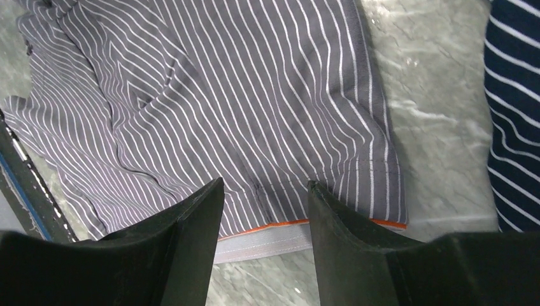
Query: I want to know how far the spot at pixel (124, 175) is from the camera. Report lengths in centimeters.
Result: approx. 23.4 centimetres
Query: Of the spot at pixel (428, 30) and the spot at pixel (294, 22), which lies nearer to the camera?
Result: the spot at pixel (428, 30)
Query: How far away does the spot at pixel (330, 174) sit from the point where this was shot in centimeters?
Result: approx. 14.3 centimetres
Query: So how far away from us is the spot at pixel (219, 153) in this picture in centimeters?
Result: approx. 17.6 centimetres
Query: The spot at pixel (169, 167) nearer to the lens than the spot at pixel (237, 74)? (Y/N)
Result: N
